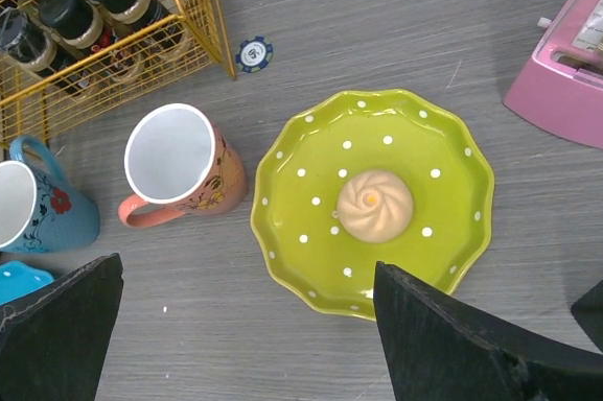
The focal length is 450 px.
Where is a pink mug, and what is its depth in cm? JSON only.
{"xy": [185, 173], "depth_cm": 41.0}
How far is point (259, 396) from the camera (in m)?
0.39
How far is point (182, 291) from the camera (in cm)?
43.9
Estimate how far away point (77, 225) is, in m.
0.45
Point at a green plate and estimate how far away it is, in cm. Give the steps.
Location: (373, 130)
Edge pixels: (258, 239), (486, 161)
Size in the image = sqrt((486 - 258)**2 + (239 - 161)**2) = 241 px
Real size ~ 19.2 cm
Depth = focal length * real size / size in the image = 450 * 19.2 / 241 = 35.9 cm
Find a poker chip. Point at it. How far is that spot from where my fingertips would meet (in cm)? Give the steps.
Where the fingertips would meet: at (245, 270), depth ~ 14.9 cm
Poker chip: at (253, 59), depth ~ 46.0 cm
Forward = object depth - fingertip depth = 46.0 - 14.9 = 31.1 cm
Right of the fingertips ~ 0.2 cm
Down from the fingertips ~ -18.1 cm
Straight-line distance = sqrt(forward**2 + right**2 + down**2) = sqrt(31.1**2 + 0.2**2 + (-18.1)**2) = 36.0 cm
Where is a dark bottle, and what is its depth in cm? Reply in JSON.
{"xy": [68, 15], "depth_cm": 37.6}
